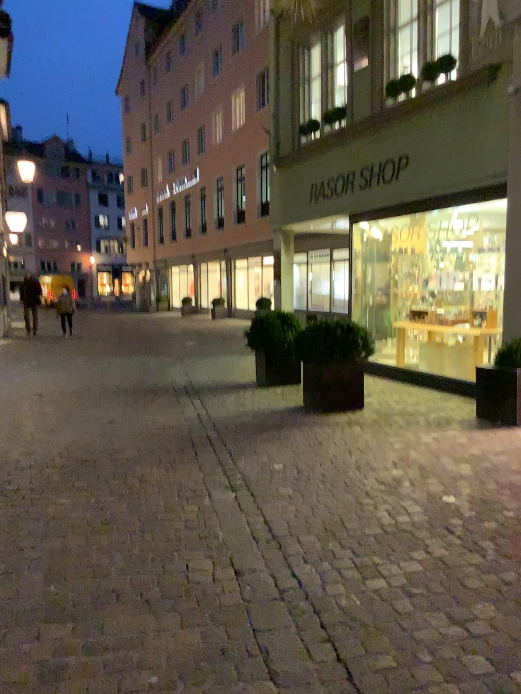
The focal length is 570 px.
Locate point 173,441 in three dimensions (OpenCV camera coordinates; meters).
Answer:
(-0.71, 0.85, 4.77)

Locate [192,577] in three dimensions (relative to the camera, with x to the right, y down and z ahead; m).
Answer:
(-0.30, 1.06, 2.55)

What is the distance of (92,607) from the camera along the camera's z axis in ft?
7.53

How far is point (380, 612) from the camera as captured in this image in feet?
7.52

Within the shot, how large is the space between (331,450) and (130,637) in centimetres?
264

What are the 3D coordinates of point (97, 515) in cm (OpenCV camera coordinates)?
(-90, 98, 321)

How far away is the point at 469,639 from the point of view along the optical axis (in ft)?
6.91

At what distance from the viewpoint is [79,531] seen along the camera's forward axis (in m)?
2.99

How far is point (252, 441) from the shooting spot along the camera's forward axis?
4.78 m

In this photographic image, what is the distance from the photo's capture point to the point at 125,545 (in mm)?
2846

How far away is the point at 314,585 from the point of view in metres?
2.50

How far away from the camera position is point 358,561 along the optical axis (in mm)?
2711

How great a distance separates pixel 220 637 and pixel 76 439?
301cm

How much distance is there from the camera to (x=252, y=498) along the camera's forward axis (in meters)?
3.53

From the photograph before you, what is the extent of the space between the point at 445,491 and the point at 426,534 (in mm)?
673

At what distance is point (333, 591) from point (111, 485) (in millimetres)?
1790

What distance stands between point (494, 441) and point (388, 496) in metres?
1.58
